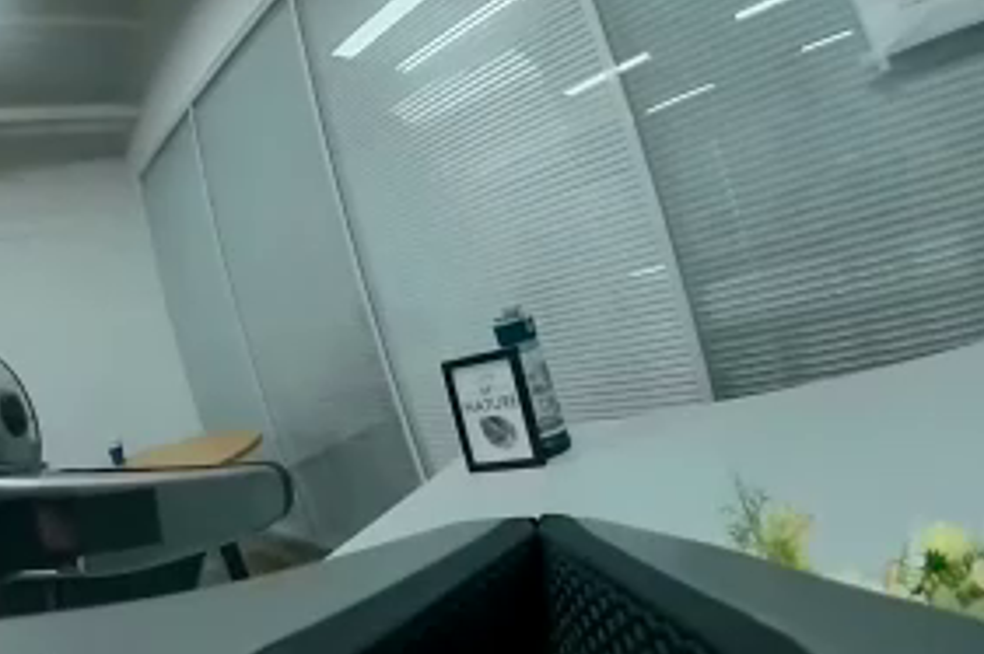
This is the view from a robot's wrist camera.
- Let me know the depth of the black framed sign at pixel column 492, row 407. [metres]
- 0.873 m
